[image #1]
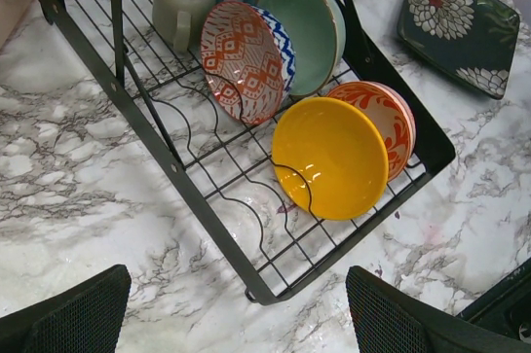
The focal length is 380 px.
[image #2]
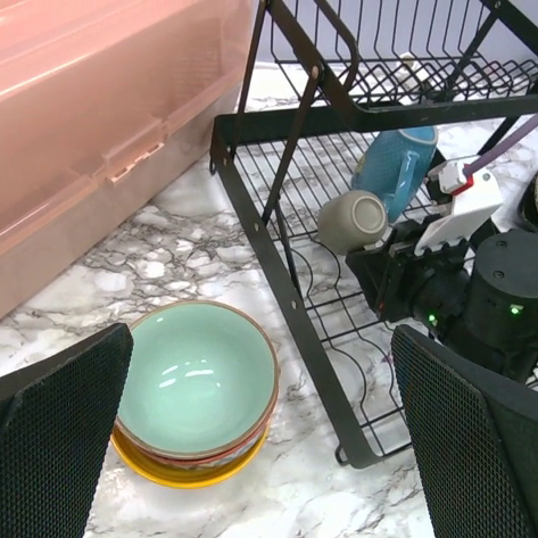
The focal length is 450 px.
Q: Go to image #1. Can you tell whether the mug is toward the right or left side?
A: left
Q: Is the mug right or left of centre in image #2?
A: right
